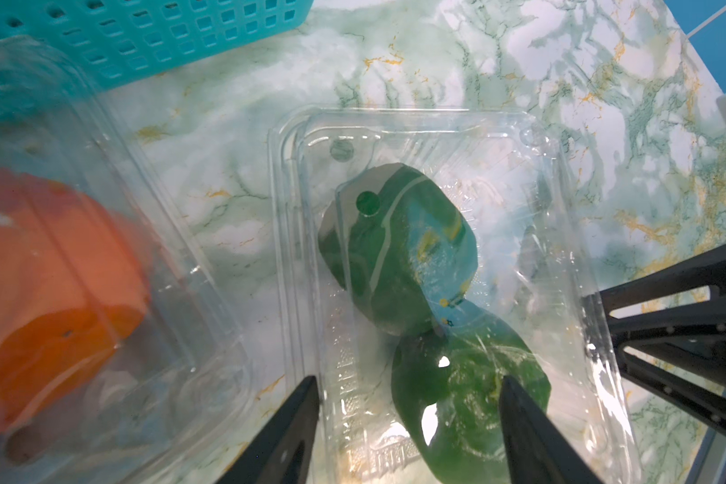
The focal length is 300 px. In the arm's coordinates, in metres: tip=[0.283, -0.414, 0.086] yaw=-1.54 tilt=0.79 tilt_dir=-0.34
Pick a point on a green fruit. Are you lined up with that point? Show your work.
Green fruit: pixel (450, 367)
Going straight down, the gripper lands at: (359, 357)
Gap right in the image ≈ 0.028 m
Gap up in the image ≈ 0.001 m
Image right, in the arm's axes = (cos(yaw), sin(yaw)) = (cos(-1.54), sin(-1.54)) = (0.031, -1.000)
Image up, in the arm's axes = (-sin(yaw), cos(yaw)) = (1.000, 0.031)
Move = gap right * image right + gap up * image up = 0.028 * (0.031, -1.000) + 0.001 * (1.000, 0.031) = (0.002, -0.028) m
Goal = tip + move = (0.283, -0.414) + (0.002, -0.028) = (0.285, -0.442) m
Length of the move = sqrt(0.002^2 + (-0.028)^2) = 0.028 m
Lined up (within 0.02 m)? 0.028 >= 0.02, so no
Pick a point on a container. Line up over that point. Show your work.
Container: pixel (489, 155)
Going straight down, the gripper lands at: (359, 357)
Gap right in the image ≈ 0.090 m
Gap up in the image ≈ 0.121 m
Image right, in the arm's axes = (cos(yaw), sin(yaw)) = (cos(-1.54), sin(-1.54)) = (0.031, -1.000)
Image up, in the arm's axes = (-sin(yaw), cos(yaw)) = (1.000, 0.031)
Move = gap right * image right + gap up * image up = 0.090 * (0.031, -1.000) + 0.121 * (1.000, 0.031) = (0.124, -0.086) m
Goal = tip + move = (0.283, -0.414) + (0.124, -0.086) = (0.407, -0.500) m
Length of the move = sqrt(0.124^2 + (-0.086)^2) = 0.151 m
Lined up to begin with (within 0.02 m)? 0.151 >= 0.02, so no
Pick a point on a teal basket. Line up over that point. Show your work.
Teal basket: pixel (132, 23)
Going straight down, the gripper lands at: (359, 357)
Gap right in the image ≈ -0.102 m
Gap up in the image ≈ 0.123 m
Image right, in the arm's axes = (cos(yaw), sin(yaw)) = (cos(-1.54), sin(-1.54)) = (0.031, -1.000)
Image up, in the arm's axes = (-sin(yaw), cos(yaw)) = (1.000, 0.031)
Move = gap right * image right + gap up * image up = -0.102 * (0.031, -1.000) + 0.123 * (1.000, 0.031) = (0.120, 0.106) m
Goal = tip + move = (0.283, -0.414) + (0.120, 0.106) = (0.403, -0.308) m
Length of the move = sqrt(0.120^2 + 0.106^2) = 0.160 m
Lined up to begin with (within 0.02 m)? 0.160 >= 0.02, so no
